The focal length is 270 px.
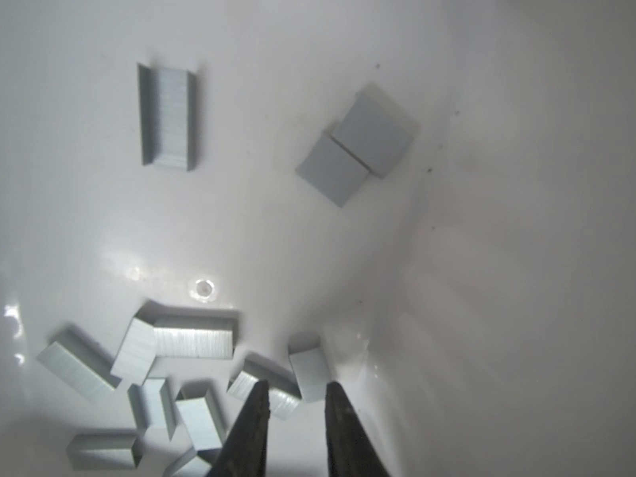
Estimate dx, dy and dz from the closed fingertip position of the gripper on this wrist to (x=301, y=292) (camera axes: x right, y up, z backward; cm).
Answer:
(0.4, 3.3, -0.2)

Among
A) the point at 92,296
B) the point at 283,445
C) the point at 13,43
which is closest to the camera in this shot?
the point at 13,43

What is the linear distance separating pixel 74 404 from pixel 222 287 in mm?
84

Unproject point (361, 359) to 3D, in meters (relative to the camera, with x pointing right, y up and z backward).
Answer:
(0.016, -0.044, -0.107)

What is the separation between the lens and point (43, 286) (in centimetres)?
8.4

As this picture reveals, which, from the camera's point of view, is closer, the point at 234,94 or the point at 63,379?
the point at 234,94

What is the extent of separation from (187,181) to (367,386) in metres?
0.097

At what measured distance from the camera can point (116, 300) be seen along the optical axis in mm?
89

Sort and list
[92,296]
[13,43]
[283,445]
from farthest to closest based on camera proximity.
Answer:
[283,445] → [92,296] → [13,43]

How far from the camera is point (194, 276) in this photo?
89 mm

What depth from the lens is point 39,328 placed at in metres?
0.090

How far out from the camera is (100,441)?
0.348 ft

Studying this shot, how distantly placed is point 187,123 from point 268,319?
66 mm

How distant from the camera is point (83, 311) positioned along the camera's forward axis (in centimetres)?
8.9

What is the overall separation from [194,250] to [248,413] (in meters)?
0.049

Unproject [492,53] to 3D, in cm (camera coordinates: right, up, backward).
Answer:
(4.3, 4.3, -7.1)

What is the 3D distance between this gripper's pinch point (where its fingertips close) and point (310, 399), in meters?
0.019

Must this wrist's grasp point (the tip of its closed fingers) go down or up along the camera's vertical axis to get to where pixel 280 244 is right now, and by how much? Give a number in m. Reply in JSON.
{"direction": "up", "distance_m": 0.049}

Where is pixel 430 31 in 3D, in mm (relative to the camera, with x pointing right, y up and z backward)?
(29, 50, -73)

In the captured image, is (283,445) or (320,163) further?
(283,445)

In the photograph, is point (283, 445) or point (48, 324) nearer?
point (48, 324)

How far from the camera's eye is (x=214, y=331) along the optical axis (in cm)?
9.2

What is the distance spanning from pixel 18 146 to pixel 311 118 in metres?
0.084

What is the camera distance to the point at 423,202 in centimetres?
8.5

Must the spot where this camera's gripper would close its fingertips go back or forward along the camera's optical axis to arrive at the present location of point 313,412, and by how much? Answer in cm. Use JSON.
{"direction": "forward", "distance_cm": 2.0}

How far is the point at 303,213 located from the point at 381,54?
0.149ft

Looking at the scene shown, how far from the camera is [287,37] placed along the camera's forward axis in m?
0.069
